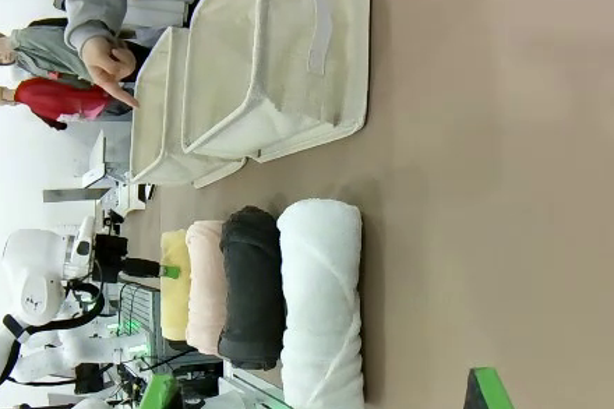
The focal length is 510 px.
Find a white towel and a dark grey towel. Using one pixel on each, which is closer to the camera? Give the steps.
White towel: at (323, 380), depth ~ 46.5 cm
Dark grey towel: at (251, 337), depth ~ 62.6 cm
Compare the depths: 46.5 < 62.6
Closer: white towel
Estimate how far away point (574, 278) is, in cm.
31.6
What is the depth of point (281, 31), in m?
0.450
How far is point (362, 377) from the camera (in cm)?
49.6
